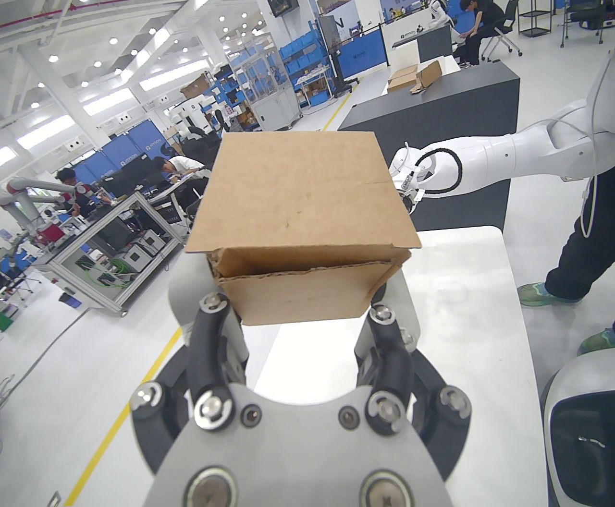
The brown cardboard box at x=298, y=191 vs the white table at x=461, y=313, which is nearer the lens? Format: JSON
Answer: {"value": "brown cardboard box"}
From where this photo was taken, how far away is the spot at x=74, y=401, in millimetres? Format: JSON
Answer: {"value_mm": 1904}
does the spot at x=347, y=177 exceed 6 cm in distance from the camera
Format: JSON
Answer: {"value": true}
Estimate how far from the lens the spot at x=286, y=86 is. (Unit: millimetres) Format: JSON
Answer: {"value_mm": 5530}
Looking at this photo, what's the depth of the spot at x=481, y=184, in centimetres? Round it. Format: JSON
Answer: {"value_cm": 43}
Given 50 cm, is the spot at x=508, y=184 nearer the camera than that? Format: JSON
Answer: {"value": false}
